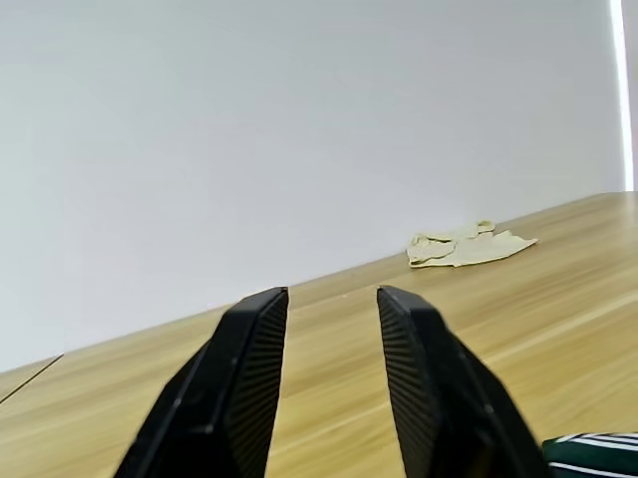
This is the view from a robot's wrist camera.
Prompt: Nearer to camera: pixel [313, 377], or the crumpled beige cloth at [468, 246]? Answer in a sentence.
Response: Out of pixel [313, 377] and the crumpled beige cloth at [468, 246], closest to the camera is pixel [313, 377].

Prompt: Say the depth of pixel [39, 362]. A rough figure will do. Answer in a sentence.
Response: The range from the camera to pixel [39, 362] is 55 centimeters.

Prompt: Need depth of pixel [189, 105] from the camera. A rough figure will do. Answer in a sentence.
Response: The distance from the camera to pixel [189, 105] is 52 centimeters.

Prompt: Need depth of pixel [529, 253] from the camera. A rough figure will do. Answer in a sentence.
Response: The distance from the camera to pixel [529, 253] is 53 centimeters.

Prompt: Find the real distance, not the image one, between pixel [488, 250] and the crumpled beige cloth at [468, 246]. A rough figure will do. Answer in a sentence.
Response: The direct distance between pixel [488, 250] and the crumpled beige cloth at [468, 246] works out to 5 centimeters.

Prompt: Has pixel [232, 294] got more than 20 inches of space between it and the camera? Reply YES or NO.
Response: YES

